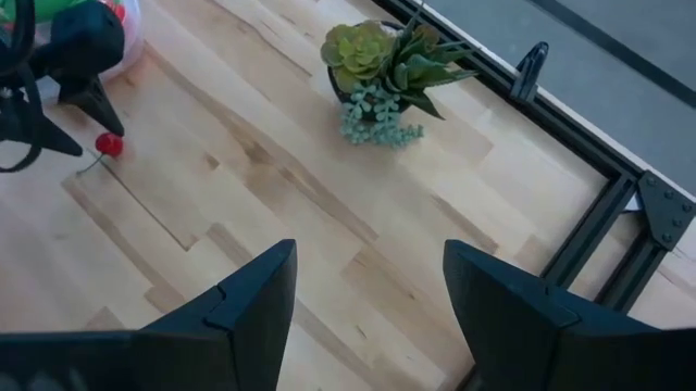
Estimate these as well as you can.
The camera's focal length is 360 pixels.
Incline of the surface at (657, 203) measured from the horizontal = 1 degree
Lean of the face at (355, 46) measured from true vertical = 82 degrees
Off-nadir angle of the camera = 15 degrees
